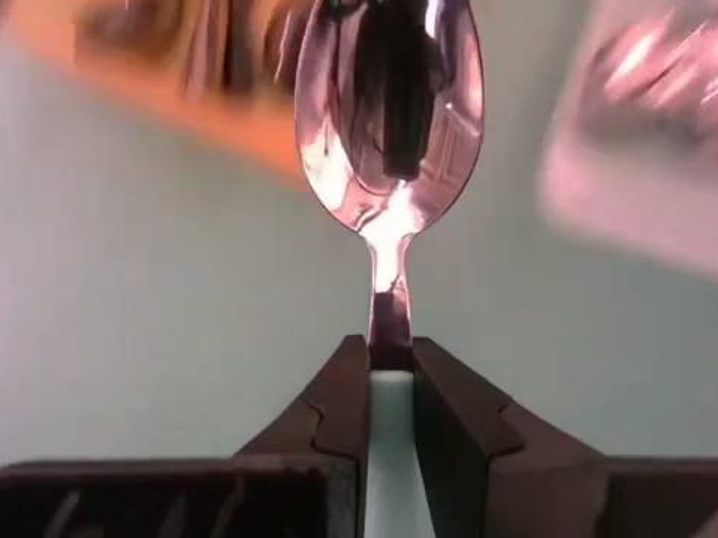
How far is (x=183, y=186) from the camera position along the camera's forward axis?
225 mm

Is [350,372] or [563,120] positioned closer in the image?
[350,372]

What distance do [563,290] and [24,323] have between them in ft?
0.819

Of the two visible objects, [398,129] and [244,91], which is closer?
[398,129]

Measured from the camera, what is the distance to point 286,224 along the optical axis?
0.218m

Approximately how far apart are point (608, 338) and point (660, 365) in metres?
0.022

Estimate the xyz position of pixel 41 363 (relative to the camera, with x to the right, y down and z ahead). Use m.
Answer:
(-0.153, 0.046, 0.227)

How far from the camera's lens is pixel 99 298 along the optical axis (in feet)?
0.734

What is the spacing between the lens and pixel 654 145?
204 millimetres

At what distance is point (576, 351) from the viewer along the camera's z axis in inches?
7.84

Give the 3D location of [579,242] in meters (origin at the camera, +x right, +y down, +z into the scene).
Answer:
(0.092, -0.011, 0.205)

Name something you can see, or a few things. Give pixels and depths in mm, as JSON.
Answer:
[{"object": "spoon", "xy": [389, 103], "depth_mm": 110}]

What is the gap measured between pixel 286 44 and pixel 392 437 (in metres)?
0.192

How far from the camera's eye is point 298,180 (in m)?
0.220

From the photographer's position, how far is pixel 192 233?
0.222m

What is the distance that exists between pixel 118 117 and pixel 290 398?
15.9 cm

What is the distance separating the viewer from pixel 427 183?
0.114m
